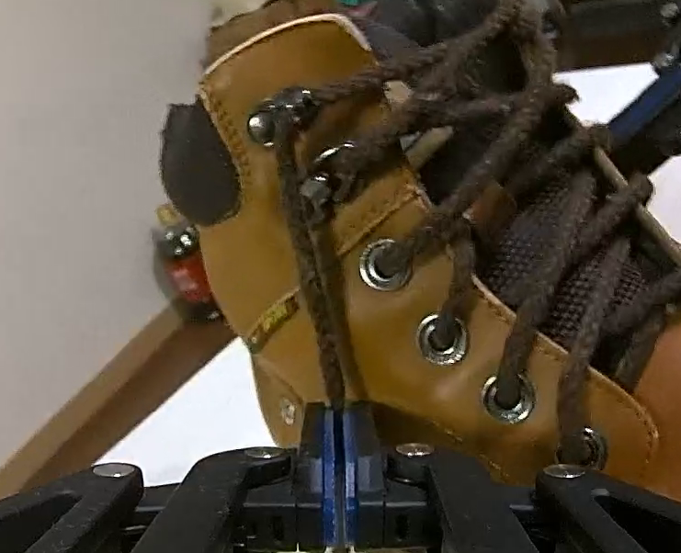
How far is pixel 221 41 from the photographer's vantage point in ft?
7.053

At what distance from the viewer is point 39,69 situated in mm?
1759

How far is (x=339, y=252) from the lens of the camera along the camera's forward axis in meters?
0.154

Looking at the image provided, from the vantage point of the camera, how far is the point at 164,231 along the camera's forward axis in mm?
2149

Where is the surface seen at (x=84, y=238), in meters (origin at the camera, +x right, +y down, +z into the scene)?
(-0.750, -0.109, 1.933)

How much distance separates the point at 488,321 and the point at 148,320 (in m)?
2.094

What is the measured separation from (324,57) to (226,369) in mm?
285

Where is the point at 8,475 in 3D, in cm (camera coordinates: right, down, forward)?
(-93.9, 57.2, 175.2)

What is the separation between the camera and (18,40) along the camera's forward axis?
5.567 feet

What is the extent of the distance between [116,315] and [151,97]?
0.687m

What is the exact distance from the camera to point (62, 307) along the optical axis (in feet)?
6.219

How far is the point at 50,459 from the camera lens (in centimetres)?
187.1

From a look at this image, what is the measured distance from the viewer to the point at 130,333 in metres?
2.084

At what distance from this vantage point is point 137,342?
210.9cm

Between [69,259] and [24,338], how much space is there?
0.267 m

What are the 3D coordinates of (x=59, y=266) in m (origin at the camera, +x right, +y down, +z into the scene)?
(-0.805, -0.024, 1.873)
